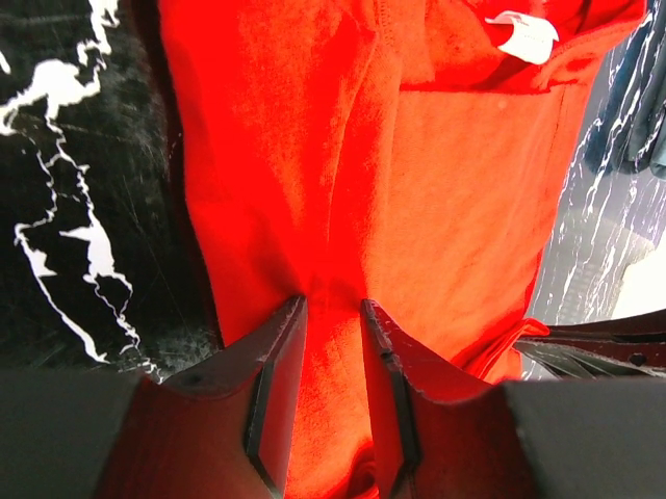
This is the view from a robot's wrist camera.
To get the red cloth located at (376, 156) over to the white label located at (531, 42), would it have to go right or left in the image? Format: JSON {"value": "right"}
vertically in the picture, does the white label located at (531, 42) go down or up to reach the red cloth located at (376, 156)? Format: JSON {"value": "down"}
